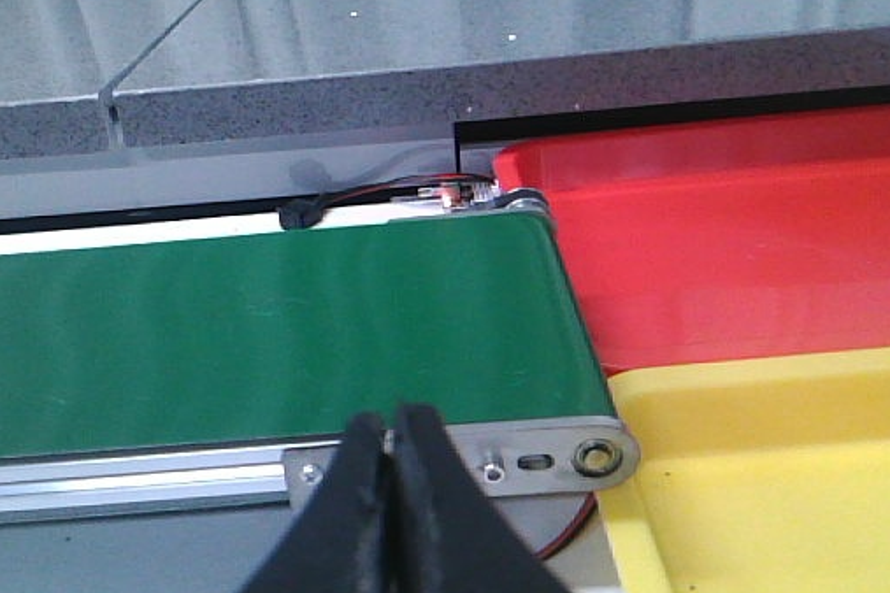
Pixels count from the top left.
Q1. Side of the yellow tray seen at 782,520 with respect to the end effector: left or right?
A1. right

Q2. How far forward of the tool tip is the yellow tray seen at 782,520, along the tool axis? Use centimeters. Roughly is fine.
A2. 17 cm forward.

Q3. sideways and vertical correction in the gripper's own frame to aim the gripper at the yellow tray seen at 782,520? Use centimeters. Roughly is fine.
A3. 14 cm right and 14 cm down.

